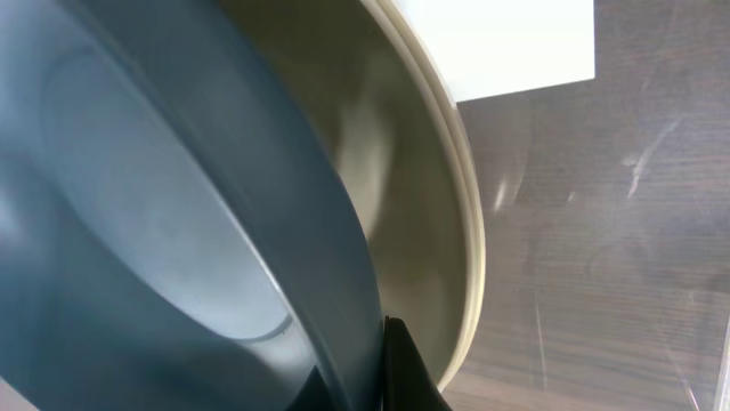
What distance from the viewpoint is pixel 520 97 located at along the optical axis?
0.407 ft

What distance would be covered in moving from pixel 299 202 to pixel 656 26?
0.110 m

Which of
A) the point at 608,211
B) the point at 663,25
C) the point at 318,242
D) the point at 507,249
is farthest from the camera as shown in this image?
the point at 507,249

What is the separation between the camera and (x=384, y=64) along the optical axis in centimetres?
13.4

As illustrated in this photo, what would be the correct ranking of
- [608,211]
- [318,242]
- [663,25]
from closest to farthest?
[318,242], [663,25], [608,211]

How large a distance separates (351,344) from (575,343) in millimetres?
130

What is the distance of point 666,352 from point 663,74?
0.102 meters

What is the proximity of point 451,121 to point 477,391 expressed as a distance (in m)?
0.142

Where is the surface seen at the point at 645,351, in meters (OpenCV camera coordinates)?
(0.109, 0.057, 0.141)

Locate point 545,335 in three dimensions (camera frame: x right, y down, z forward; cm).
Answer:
(7.9, 5.6, 15.8)

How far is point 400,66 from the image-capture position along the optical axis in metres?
0.132

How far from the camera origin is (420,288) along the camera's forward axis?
0.165 meters

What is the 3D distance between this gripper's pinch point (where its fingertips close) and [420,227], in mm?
71

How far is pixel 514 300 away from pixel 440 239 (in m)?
0.042

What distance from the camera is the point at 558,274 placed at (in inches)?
5.68

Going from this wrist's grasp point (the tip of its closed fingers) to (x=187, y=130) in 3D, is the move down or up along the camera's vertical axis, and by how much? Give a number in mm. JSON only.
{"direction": "up", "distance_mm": 45}

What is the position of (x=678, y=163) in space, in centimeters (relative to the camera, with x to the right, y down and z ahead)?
(9.7, -1.2, 11.2)

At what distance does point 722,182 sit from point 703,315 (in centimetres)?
4.9

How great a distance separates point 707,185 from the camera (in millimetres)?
111

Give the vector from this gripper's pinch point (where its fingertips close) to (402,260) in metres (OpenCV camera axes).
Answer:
(0.018, -0.010, 0.066)

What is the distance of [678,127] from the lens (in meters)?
0.108

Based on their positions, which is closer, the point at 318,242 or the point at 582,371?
the point at 318,242

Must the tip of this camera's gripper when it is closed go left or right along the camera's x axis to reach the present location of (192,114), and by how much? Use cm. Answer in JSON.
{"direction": "left", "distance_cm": 2.5}

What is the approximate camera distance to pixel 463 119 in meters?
0.136

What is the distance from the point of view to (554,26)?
0.362 feet

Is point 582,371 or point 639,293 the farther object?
point 582,371
